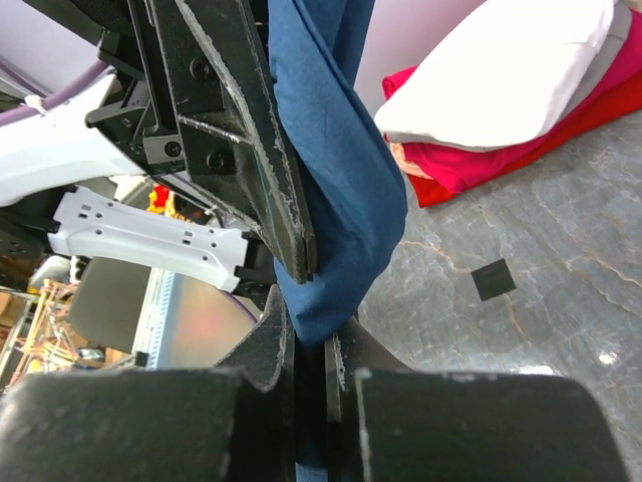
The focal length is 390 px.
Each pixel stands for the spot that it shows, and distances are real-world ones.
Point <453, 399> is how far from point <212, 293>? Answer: 767 mm or so.
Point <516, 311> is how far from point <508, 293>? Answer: 20 mm or so.
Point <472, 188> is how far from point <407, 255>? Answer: 112 mm or so.
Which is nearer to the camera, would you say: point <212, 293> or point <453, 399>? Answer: Point <453, 399>, I think.
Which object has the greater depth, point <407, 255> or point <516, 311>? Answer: My answer is point <407, 255>.
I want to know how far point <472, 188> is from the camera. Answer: 471 mm from the camera.
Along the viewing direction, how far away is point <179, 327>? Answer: Around 795 mm.
